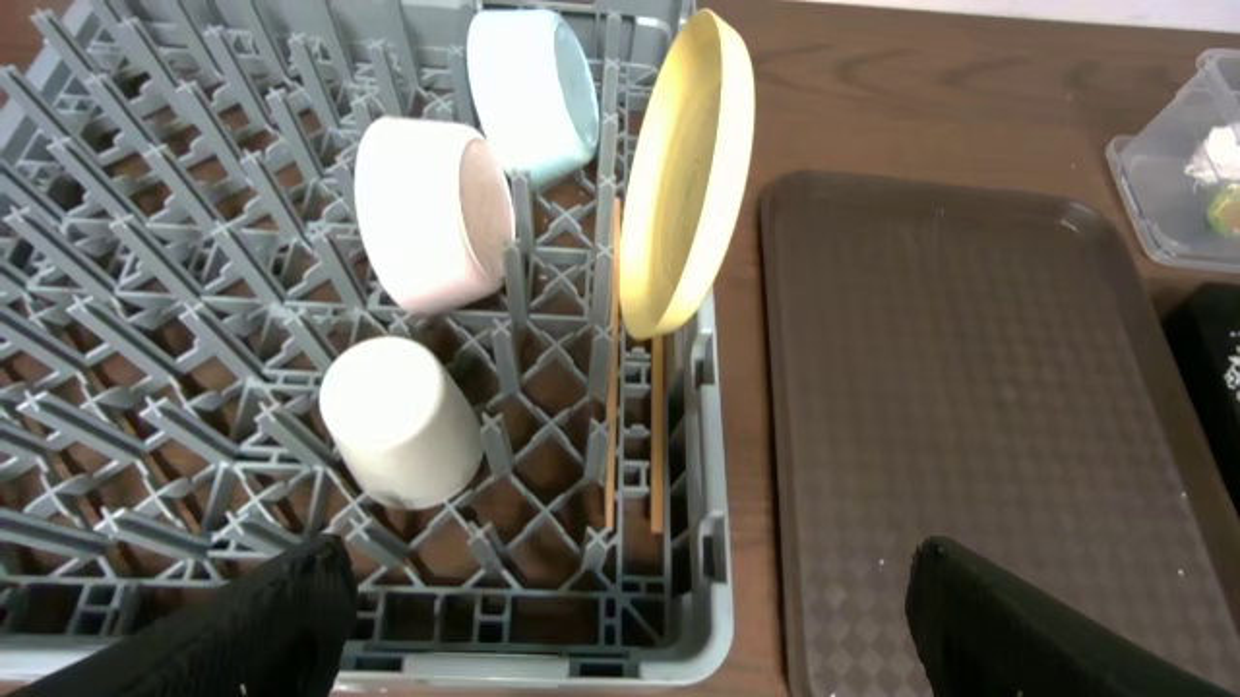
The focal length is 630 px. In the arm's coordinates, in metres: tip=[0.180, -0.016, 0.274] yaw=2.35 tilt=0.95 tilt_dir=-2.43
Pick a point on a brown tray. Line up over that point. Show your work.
Brown tray: at (989, 424)
Going straight down, the gripper lands at: (572, 653)
Gap right in the picture ≈ 0.279 m
Gap up in the picture ≈ 0.146 m
Picture right, in the arm's axes = (cos(yaw), sin(yaw)) = (cos(2.35), sin(2.35)) = (-0.703, 0.711)
Picture up, in the arm's axes = (-sin(yaw), cos(yaw)) = (-0.711, -0.703)
Move = gap right * picture right + gap up * picture up = 0.279 * (-0.703, 0.711) + 0.146 * (-0.711, -0.703) = (-0.300, 0.096) m
Goal = tip + move = (0.180, -0.016) + (-0.300, 0.096) = (-0.120, 0.080) m
Length of the move = sqrt((-0.300)^2 + 0.096^2) = 0.315 m
Lined up before moving (within 0.02 m)? 0.315 >= 0.02, so no
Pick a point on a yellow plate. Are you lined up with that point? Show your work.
Yellow plate: at (694, 144)
Going straight down, the gripper lands at: (572, 653)
Gap right in the picture ≈ 0.059 m
Gap up in the picture ≈ 0.282 m
Picture right, in the arm's axes = (cos(yaw), sin(yaw)) = (cos(2.35), sin(2.35)) = (-0.703, 0.711)
Picture up, in the arm's axes = (-sin(yaw), cos(yaw)) = (-0.711, -0.703)
Move = gap right * picture right + gap up * picture up = 0.059 * (-0.703, 0.711) + 0.282 * (-0.711, -0.703) = (-0.242, -0.156) m
Goal = tip + move = (0.180, -0.016) + (-0.242, -0.156) = (-0.062, -0.172) m
Length of the move = sqrt((-0.242)^2 + (-0.156)^2) = 0.288 m
Lined up (within 0.02 m)? 0.288 >= 0.02, so no
